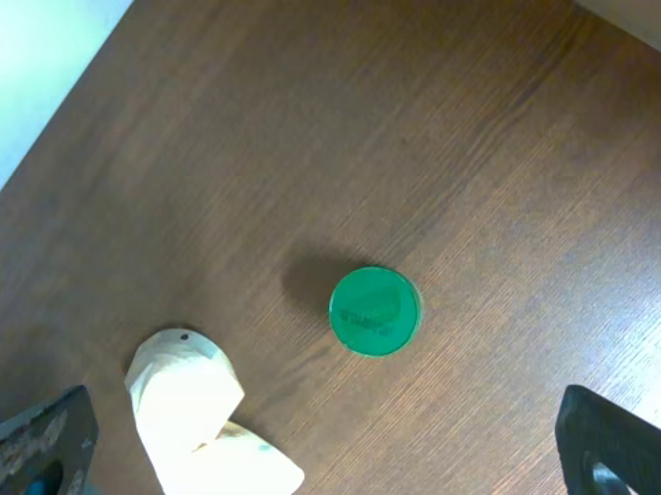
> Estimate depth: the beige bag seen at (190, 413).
About 39 cm from the camera.
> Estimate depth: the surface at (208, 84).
About 48 cm from the camera.
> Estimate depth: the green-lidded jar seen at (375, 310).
About 33 cm from the camera.
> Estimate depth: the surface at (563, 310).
About 37 cm from the camera.
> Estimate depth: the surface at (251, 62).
About 47 cm from the camera.
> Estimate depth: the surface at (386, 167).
About 42 cm from the camera.
